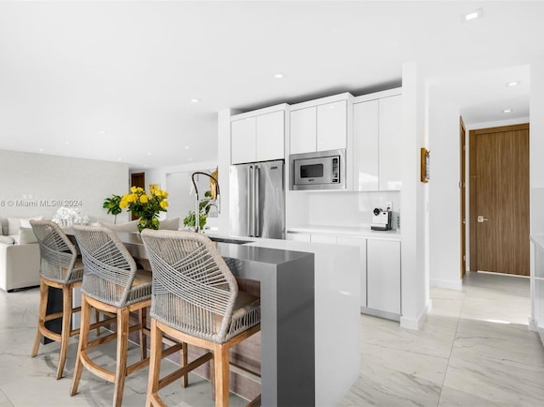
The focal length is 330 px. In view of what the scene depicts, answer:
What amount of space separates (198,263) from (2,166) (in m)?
8.66

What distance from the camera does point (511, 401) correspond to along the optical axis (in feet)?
6.47

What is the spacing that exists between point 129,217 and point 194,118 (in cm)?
683

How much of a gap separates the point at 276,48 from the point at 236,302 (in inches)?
84.1

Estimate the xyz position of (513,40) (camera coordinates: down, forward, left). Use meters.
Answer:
(-1.29, 2.67, -1.90)

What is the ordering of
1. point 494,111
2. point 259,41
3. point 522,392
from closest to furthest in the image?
point 522,392 < point 259,41 < point 494,111

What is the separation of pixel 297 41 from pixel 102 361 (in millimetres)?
2809

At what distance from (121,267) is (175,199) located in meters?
9.48

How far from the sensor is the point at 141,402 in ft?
6.11

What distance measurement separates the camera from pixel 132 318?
2.68 m

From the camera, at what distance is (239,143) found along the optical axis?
14.2ft

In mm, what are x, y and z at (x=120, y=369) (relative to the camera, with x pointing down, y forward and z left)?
(881, 1721, 800)

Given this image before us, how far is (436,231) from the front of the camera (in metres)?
4.62

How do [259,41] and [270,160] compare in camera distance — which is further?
[270,160]

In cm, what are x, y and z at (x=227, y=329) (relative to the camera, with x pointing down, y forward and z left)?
(49, 128, 17)

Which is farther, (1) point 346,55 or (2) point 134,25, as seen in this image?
(1) point 346,55

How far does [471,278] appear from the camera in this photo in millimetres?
4919

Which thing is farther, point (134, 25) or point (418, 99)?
point (418, 99)

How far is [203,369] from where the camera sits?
2145mm

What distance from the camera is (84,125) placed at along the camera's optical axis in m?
5.23

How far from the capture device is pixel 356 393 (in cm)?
202

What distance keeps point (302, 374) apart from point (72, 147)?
7.70 m

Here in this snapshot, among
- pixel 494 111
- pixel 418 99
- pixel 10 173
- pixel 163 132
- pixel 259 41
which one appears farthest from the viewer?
pixel 10 173
